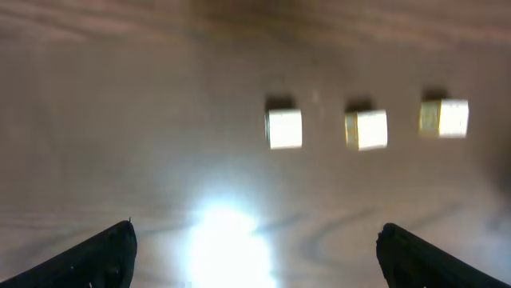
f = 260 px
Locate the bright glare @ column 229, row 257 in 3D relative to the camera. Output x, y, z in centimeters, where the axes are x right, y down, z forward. (-3.0, 12.3, 28.3)
